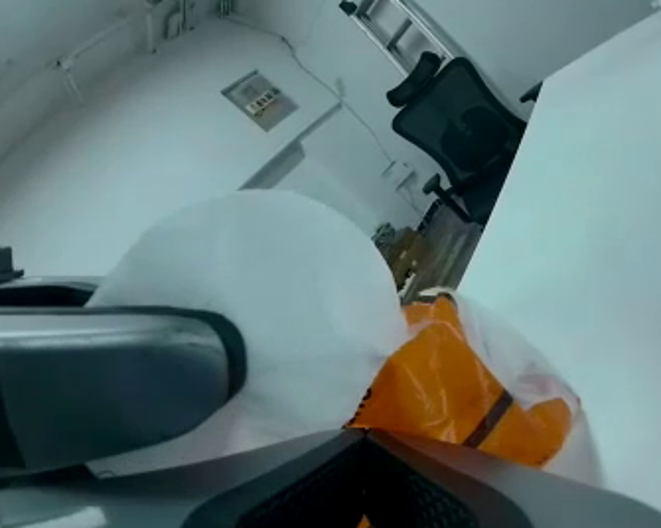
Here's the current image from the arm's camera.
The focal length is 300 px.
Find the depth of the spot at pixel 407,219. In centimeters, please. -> 250.3 centimeters
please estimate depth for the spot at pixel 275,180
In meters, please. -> 2.224 meters
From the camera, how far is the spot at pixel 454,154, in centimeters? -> 124.8 centimeters
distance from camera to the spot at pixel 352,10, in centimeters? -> 173.3 centimeters
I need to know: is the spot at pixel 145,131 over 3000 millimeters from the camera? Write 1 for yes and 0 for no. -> 0
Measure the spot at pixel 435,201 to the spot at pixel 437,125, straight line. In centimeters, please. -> 137.4 centimeters
